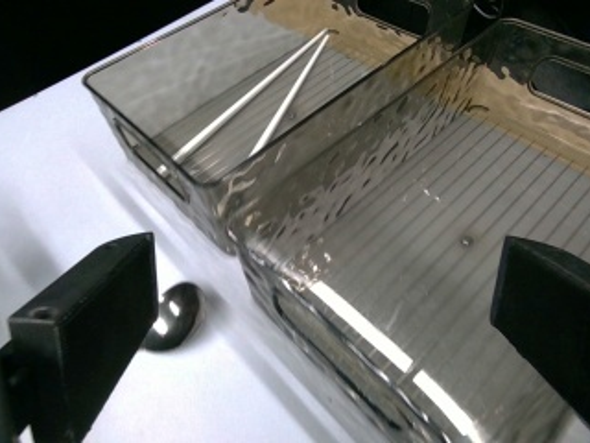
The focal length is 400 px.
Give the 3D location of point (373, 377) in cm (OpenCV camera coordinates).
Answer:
(3.1, 6.1, 15.8)

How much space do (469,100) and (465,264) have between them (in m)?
0.154

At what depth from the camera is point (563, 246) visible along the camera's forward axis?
10.36 inches

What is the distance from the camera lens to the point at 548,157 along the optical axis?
30.8 centimetres

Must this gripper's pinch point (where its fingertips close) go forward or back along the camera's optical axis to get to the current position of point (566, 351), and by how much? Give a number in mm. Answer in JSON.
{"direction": "back", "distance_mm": 36}

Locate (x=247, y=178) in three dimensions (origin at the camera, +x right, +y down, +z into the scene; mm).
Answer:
(-27, -25, 227)

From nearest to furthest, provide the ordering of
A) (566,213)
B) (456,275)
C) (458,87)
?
(456,275) < (566,213) < (458,87)

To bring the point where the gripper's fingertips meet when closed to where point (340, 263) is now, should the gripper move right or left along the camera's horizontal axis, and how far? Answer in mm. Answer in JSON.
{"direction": "right", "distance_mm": 24}

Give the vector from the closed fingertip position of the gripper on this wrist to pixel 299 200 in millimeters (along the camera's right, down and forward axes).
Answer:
(-3, -19, 121)

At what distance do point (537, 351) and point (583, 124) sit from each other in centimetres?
27.8

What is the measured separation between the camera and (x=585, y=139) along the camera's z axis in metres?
0.294

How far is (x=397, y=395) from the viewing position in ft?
0.484

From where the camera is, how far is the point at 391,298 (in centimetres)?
24.9

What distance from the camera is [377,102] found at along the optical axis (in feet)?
0.939

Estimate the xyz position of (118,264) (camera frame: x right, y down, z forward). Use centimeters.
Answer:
(-3.3, 0.8, 7.5)

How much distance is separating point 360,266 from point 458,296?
61mm

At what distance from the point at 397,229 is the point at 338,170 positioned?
0.066 metres

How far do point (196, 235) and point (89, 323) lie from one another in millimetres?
227

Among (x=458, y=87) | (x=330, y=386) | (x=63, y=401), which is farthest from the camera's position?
(x=458, y=87)

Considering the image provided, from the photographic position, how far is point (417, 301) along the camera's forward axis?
0.247 meters

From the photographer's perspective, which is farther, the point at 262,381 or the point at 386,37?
the point at 386,37

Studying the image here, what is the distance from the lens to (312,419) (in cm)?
21.3

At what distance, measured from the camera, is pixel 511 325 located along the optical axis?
9.0cm

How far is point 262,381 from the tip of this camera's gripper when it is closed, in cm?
14.3

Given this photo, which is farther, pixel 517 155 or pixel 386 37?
pixel 386 37

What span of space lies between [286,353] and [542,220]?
194 millimetres
